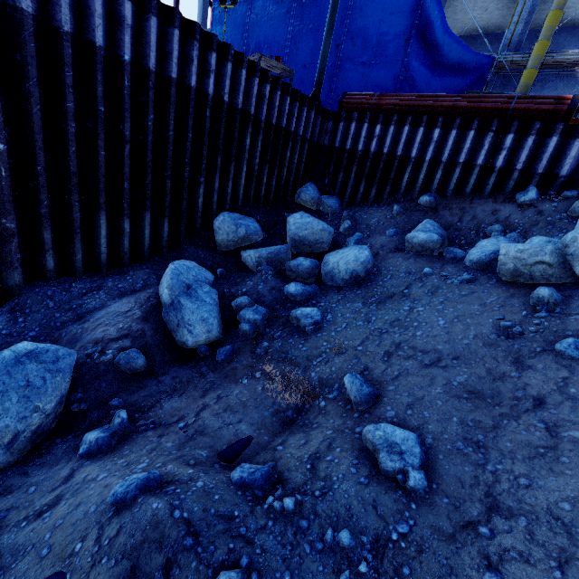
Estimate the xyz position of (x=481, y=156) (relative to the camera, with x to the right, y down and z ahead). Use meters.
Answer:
(5.77, -4.01, 8.70)

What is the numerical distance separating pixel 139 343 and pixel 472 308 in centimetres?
575

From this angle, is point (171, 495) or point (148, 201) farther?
point (148, 201)

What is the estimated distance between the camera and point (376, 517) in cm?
245

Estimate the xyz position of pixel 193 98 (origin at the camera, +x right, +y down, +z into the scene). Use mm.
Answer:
(-2311, -4590, 6945)

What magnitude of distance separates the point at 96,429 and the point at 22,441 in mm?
772

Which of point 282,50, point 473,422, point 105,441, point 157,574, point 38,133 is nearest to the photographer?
point 157,574

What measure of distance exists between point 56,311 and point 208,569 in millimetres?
5578

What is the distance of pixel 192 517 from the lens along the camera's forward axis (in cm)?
234

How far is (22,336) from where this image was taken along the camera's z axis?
5184mm

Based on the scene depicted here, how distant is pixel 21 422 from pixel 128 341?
175 cm

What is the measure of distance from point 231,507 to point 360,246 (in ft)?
19.9

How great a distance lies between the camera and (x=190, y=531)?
226cm

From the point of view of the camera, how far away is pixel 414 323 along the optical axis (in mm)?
4906

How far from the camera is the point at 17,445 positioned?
3547 millimetres

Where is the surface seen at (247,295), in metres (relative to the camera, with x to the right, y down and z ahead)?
(-0.98, 0.14, 6.77)

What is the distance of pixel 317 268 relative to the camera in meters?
7.48

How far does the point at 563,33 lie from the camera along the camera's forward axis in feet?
50.3

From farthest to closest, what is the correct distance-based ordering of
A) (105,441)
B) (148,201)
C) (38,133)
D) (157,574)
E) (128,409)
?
(148,201) > (38,133) > (128,409) > (105,441) > (157,574)

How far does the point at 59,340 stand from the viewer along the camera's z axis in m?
5.27

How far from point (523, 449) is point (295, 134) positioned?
34.6 feet

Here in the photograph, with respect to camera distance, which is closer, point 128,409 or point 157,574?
point 157,574

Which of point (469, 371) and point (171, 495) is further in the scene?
point (469, 371)
